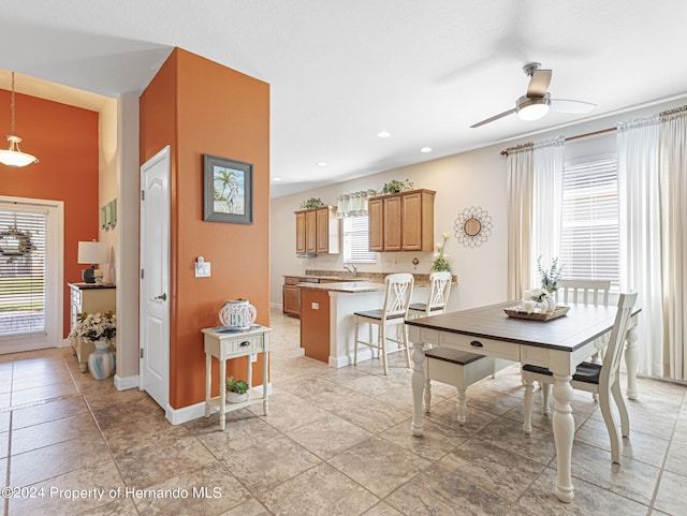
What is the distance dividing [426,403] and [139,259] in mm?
2881

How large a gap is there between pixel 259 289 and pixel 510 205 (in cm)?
339

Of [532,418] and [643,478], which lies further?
[532,418]

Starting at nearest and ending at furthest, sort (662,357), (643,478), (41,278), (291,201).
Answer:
(643,478), (662,357), (41,278), (291,201)

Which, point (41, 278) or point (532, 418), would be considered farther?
point (41, 278)

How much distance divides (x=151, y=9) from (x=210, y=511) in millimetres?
2848

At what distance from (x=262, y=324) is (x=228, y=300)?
1.26 feet

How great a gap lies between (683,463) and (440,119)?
3.49 meters

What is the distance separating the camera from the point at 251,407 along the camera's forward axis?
2.96 metres

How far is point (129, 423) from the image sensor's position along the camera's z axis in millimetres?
2664

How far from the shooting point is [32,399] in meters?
3.12

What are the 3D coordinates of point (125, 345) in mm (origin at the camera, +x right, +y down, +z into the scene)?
(-2038, 821, 3377)

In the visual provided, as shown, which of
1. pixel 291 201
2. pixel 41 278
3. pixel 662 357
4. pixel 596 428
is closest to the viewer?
pixel 596 428

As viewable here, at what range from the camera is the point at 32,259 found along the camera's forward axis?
189 inches

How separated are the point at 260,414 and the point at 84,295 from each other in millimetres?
2626

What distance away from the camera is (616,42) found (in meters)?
2.61

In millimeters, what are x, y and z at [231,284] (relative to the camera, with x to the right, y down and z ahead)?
(-897, 215, 2895)

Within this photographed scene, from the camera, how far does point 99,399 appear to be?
3115 millimetres

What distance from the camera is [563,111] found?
302cm

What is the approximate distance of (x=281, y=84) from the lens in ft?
10.7

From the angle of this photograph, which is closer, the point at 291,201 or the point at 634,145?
the point at 634,145

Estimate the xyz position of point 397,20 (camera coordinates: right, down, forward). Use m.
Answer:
(0.36, -1.56, 2.38)

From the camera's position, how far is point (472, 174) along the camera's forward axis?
514 centimetres
